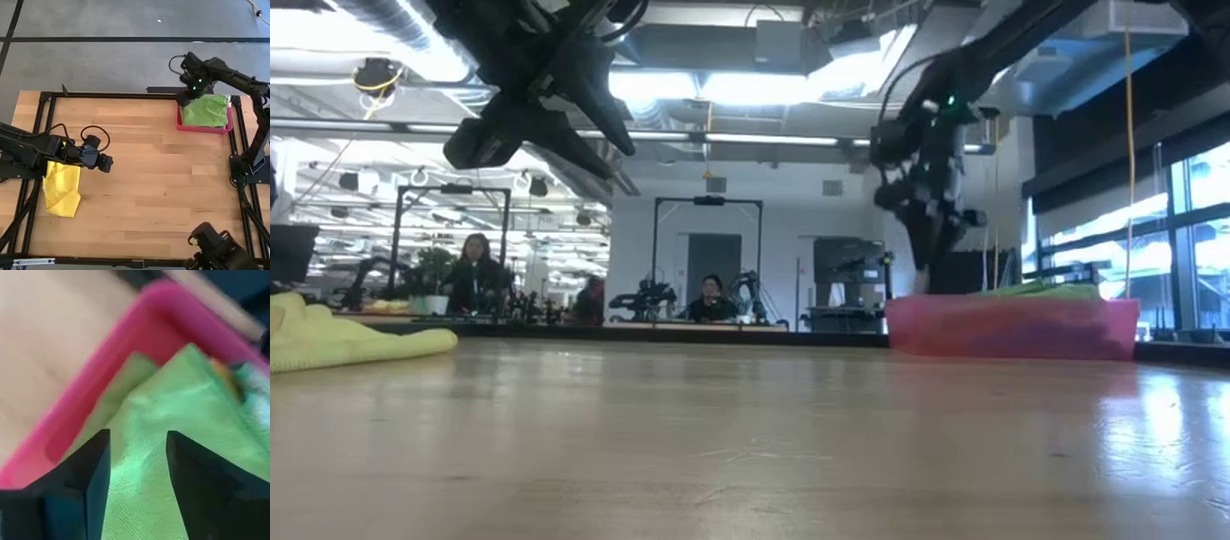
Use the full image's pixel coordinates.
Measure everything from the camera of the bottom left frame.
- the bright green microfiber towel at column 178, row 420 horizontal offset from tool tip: Right by 3.1 cm.
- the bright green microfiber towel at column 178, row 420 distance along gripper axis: 5.2 cm.
